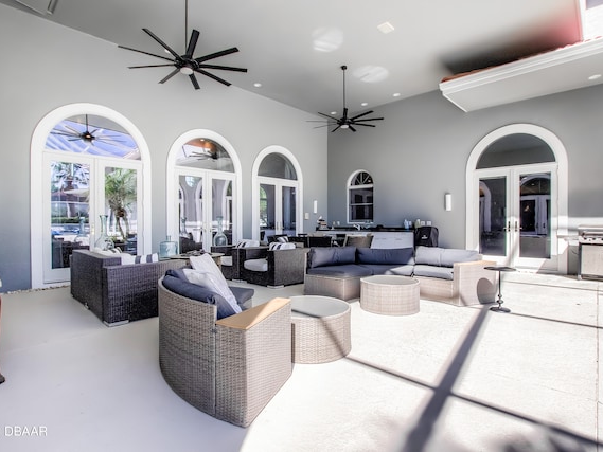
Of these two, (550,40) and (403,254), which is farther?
(550,40)

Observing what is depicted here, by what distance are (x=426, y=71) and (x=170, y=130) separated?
218 inches

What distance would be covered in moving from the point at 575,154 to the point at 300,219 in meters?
6.28

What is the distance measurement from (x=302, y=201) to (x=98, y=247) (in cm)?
588

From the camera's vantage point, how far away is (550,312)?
3.79 m

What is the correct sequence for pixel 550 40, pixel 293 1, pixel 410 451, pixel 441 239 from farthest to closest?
pixel 441 239 → pixel 550 40 → pixel 293 1 → pixel 410 451

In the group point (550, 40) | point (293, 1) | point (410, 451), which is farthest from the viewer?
point (550, 40)

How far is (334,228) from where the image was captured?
9361 millimetres

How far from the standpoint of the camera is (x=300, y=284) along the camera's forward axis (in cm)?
541

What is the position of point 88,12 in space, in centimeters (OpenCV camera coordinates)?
(-319, -321, 479)

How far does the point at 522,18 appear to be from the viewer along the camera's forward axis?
16.3 ft

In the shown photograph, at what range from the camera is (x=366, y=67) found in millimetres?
6667

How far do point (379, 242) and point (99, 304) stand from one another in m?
4.14

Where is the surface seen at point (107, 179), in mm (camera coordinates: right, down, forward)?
(-3496, -840, 5757)

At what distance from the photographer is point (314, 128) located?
9.66 meters

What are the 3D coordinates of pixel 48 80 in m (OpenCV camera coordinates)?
(-4.00, -2.29, 5.04)

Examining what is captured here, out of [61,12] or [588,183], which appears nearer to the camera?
[61,12]

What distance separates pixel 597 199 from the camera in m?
6.00

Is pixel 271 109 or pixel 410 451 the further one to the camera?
pixel 271 109

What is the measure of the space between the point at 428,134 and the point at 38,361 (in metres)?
8.36

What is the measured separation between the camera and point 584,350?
268 cm

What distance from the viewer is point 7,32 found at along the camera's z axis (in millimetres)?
4709

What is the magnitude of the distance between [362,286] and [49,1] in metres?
5.90
